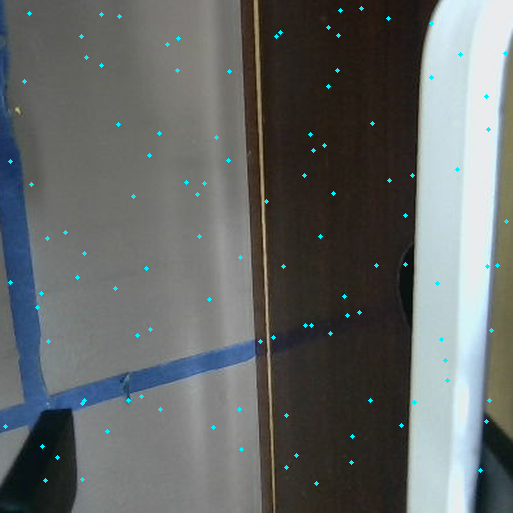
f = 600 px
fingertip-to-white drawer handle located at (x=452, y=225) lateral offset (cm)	3.5 right
